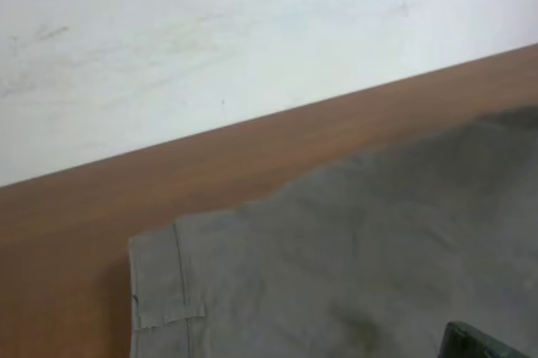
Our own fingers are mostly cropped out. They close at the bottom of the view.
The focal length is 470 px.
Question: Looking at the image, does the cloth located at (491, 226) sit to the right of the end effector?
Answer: yep

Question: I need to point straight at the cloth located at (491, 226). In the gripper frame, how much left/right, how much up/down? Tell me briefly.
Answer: Move the gripper 194mm right and 98mm down.

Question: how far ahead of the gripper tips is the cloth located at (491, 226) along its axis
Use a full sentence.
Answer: Along where the gripper points, the separation between its tips and the cloth located at (491, 226) is 210mm.

